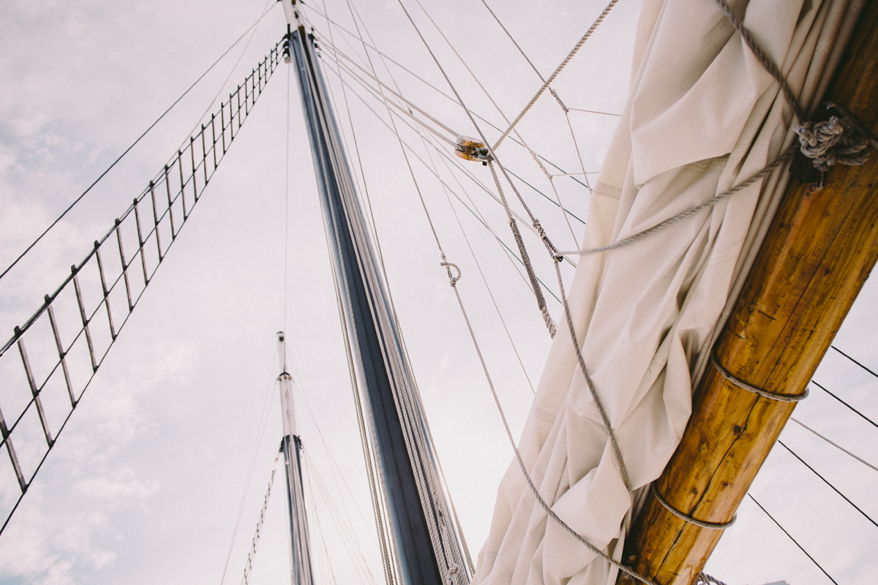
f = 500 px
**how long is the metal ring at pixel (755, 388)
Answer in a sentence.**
It's about 24.1 cm long.

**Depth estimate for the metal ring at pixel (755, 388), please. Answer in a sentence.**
It's roughly 119.5 cm from the lens.

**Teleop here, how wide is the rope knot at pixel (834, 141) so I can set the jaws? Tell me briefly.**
Best guess: 13.9 cm.

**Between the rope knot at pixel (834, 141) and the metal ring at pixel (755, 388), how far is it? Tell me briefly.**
Roughly 56.8 cm in a straight line.

